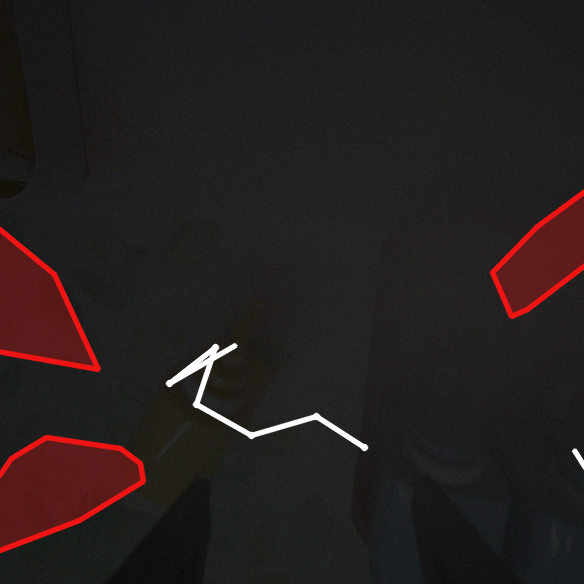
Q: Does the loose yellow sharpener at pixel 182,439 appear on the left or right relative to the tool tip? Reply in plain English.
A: Measured against the claw, the loose yellow sharpener at pixel 182,439 lies left.
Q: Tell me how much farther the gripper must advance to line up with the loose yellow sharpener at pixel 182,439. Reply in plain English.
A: In the pointing direction, the distance still to close between the jaws and the loose yellow sharpener at pixel 182,439 is 44 mm.
